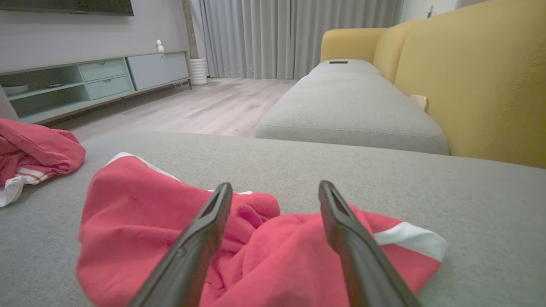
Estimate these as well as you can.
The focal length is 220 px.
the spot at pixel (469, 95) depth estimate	55.9 centimetres
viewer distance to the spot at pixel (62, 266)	18.9 centimetres
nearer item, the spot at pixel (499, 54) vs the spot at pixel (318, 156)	The spot at pixel (318, 156)
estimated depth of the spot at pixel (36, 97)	156.6 centimetres
